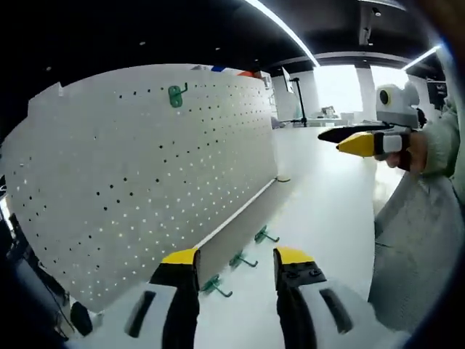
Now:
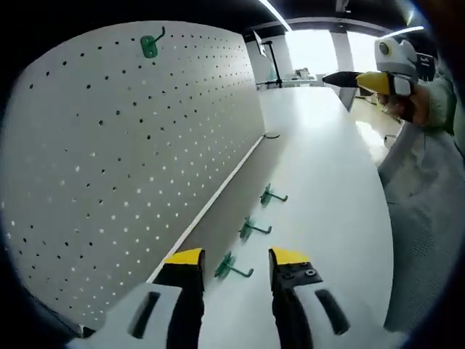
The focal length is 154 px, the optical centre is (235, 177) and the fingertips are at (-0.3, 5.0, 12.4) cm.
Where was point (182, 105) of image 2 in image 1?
[200, 148]
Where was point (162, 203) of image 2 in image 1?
[162, 234]
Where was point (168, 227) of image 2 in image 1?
[163, 253]
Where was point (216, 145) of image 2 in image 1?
[226, 185]
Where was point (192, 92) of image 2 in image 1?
[210, 137]
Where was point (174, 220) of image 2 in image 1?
[170, 248]
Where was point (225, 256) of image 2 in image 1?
[213, 277]
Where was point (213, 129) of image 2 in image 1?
[225, 170]
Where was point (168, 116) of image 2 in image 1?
[187, 158]
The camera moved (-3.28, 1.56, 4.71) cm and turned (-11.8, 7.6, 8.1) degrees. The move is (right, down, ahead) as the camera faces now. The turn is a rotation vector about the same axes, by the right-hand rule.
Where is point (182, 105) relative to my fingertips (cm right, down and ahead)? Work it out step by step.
Same point in image 1: (200, 148)
Lens distortion: too large to triangulate
Depth by eye ≈ 21.7 cm
Right of the camera ≈ -8.4 cm
Down from the camera ≈ -11.6 cm
Offset = (right, down, depth) - fingertips = (-8.4, -11.6, 21.7) - (-0.3, 5.0, 12.4) = (-8.1, -16.6, 9.3) cm
Between the fingers? no
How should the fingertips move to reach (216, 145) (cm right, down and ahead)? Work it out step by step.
Same point in image 1: (226, 185)
Lens distortion: small
Without the rotation = (226, 185) rotated by (11.8, -7.6, -8.1) degrees = (204, 156)
Parallax in x = 204 - 216 = -12 px
Pixels from centre = 204 - 235 = -31 px
Depth = (focal length · move right - pixels from centre · move ahead) / parallax = (154 · (-3.28) - (-31) · 4.71) / (-12) = (-505.12 - (-146.01)) / (-12) = -359.11 / (-12) = 29.9 cm
Right of the camera ≈ -3.8 cm
Down from the camera ≈ -6.5 cm
Offset = (right, down, depth) - fingertips = (-3.8, -6.5, 29.9) - (-0.3, 5.0, 12.4) = (-3.5, -11.5, 17.5) cm
Between the fingers? no
